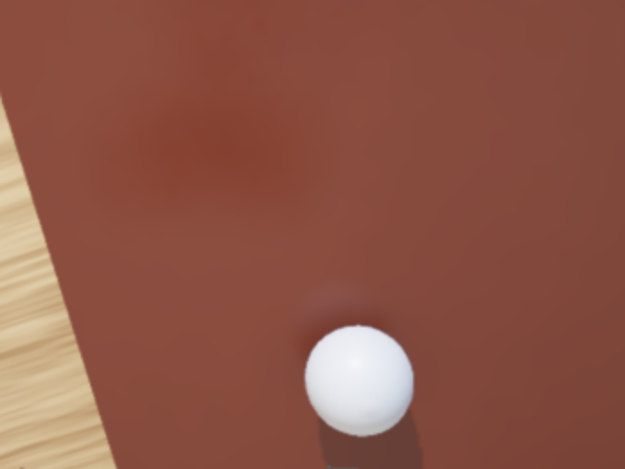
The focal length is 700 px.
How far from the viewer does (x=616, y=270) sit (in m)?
0.294

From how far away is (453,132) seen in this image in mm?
268

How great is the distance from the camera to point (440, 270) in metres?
0.285

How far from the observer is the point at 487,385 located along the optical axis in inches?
11.92

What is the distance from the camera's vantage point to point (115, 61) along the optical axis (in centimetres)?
24.4

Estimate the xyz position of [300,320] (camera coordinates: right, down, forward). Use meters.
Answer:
(-0.005, 0.034, 0.284)

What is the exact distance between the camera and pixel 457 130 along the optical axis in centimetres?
26.8

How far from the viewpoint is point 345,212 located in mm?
273

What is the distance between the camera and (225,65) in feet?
0.820

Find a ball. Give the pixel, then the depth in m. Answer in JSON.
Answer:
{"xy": [360, 381], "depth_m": 0.253}
